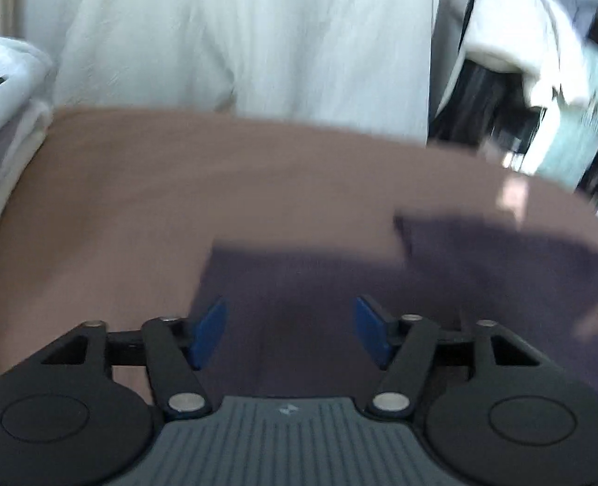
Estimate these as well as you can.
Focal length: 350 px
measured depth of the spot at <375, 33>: 61.7cm
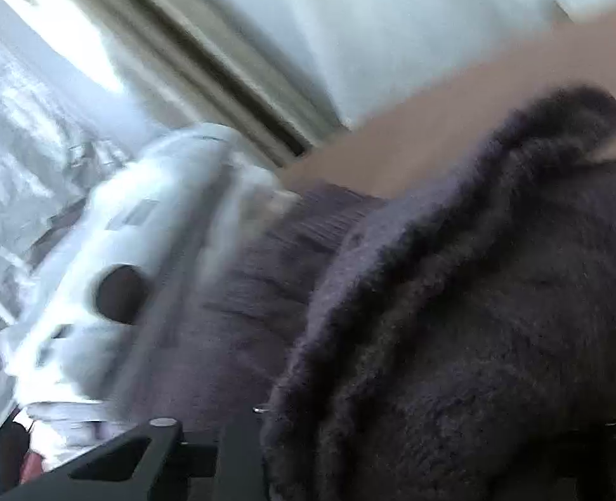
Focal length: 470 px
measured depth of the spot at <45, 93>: 84.9cm
